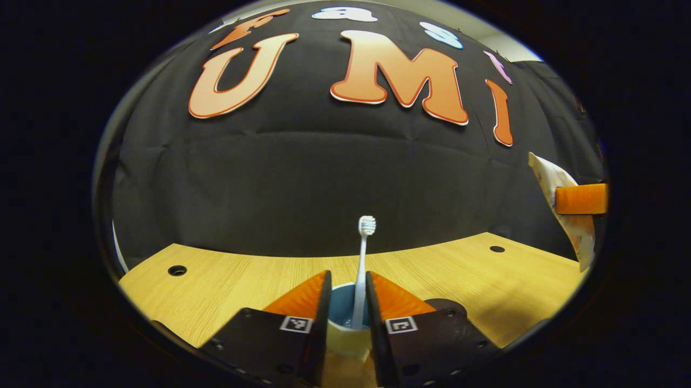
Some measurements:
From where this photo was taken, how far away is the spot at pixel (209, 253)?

0.355 m

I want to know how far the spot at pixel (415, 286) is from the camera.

0.292 m

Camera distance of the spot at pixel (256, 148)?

0.317 m

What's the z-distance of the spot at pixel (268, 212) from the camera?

0.361 m

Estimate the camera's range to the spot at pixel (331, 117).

0.324 m

